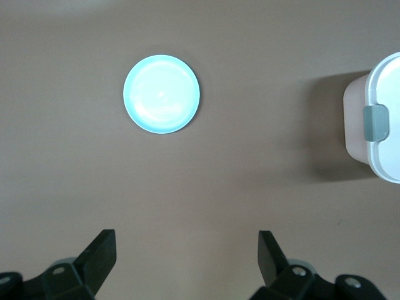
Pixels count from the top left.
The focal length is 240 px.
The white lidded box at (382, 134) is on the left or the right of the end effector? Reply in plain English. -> Relative to the end effector, the white lidded box at (382, 134) falls on the right.
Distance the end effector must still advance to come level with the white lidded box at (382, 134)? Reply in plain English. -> The approach-axis offset between the TCP and the white lidded box at (382, 134) is 274 mm.
